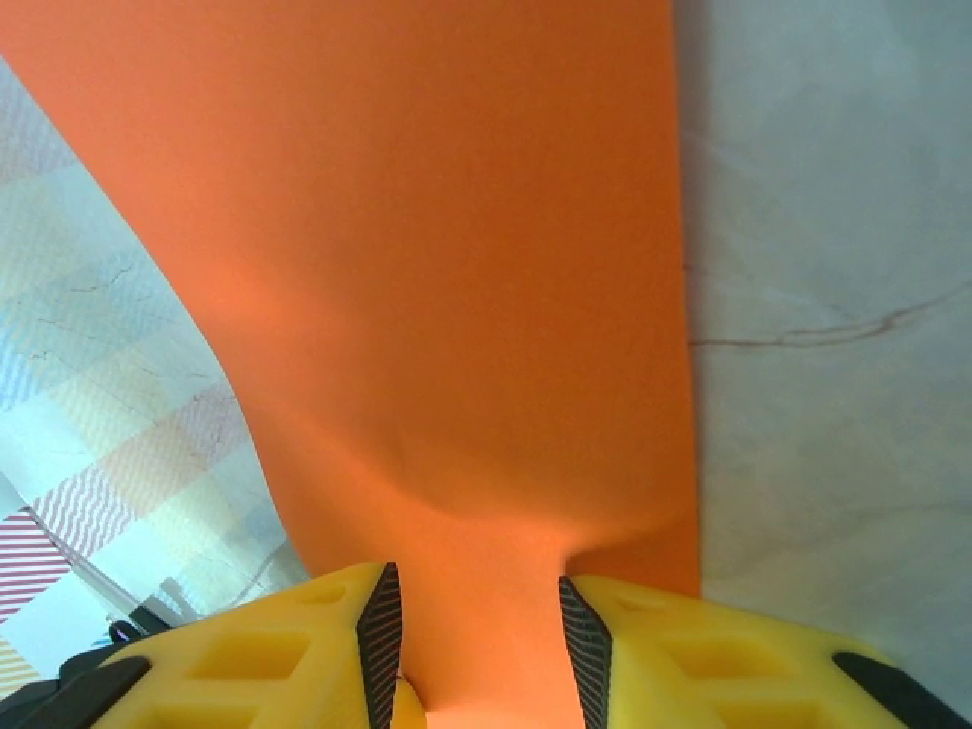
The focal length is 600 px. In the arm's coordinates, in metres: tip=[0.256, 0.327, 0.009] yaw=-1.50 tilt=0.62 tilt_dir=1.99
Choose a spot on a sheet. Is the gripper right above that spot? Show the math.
Sheet: pixel (456, 274)
Where the gripper would land: (509, 562)
Offset right in the picture ≈ -0.007 m
Offset up in the picture ≈ 0.052 m
Picture right, in the arm's axes = (cos(yaw), sin(yaw)) = (cos(-1.50), sin(-1.50)) = (0.071, -0.997)
Picture up, in the arm's axes = (-sin(yaw), cos(yaw)) = (0.997, 0.071)
Move = offset right × picture right + offset up × picture up = -0.007 × (0.071, -0.997) + 0.052 × (0.997, 0.071) = (0.051, 0.011) m
Target = tip + move = (0.256, 0.327) + (0.051, 0.011) = (0.307, 0.338) m
Distance to move = √(0.051² + 0.011²) = 0.052 m
Lined up (within 0.02 m)? 0.052 ≥ 0.02, so no
